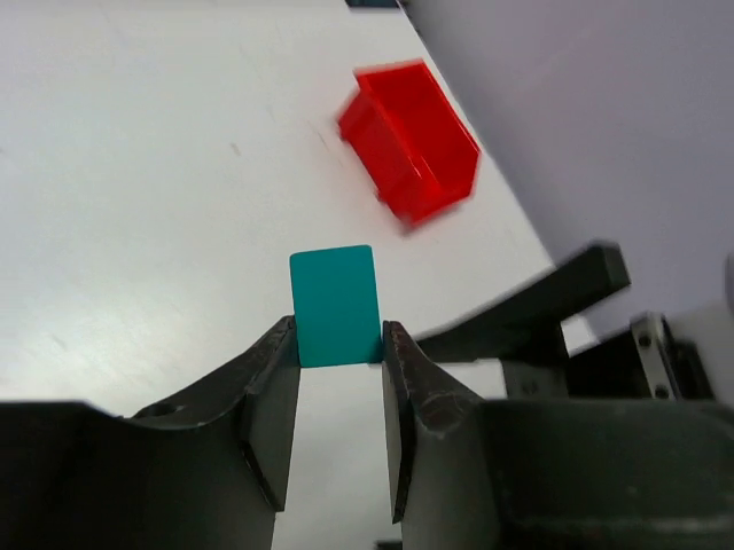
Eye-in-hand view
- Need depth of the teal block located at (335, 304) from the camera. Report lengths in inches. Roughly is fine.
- It's roughly 6in from the lens.
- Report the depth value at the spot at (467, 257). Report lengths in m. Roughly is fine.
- I'd estimate 0.59m.
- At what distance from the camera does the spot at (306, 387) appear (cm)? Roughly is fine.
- It's about 43cm away.
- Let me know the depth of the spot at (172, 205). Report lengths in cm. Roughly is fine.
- The spot at (172, 205) sits about 43cm away.
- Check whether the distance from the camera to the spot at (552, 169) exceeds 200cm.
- No.
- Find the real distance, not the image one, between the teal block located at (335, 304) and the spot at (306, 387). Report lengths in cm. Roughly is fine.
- I'd say 31cm.
